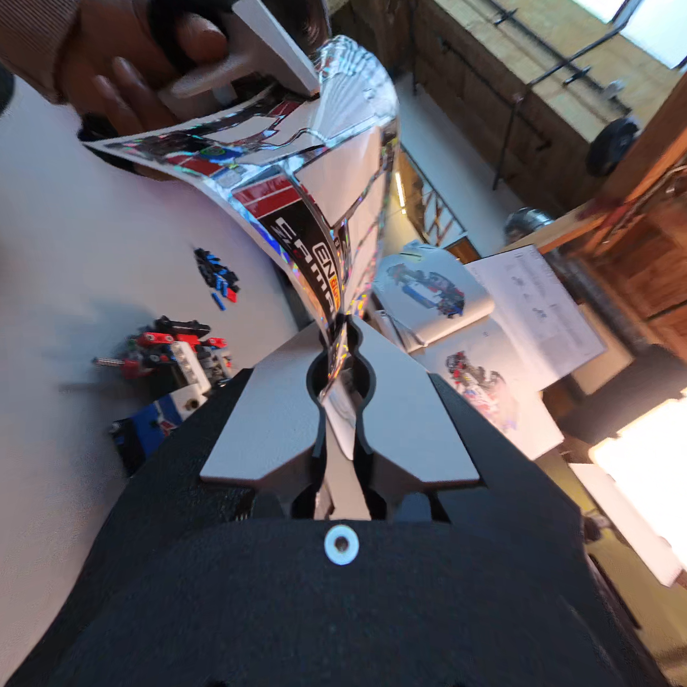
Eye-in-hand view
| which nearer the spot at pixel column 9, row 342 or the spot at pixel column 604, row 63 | the spot at pixel column 9, row 342 |
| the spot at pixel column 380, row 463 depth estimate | 69 millimeters |
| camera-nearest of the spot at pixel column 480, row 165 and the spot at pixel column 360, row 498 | the spot at pixel column 360, row 498 |
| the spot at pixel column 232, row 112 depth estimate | 123 millimeters |
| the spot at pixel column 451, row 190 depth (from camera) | 4306 millimeters |
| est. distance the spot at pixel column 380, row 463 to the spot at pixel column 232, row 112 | 149 millimeters |
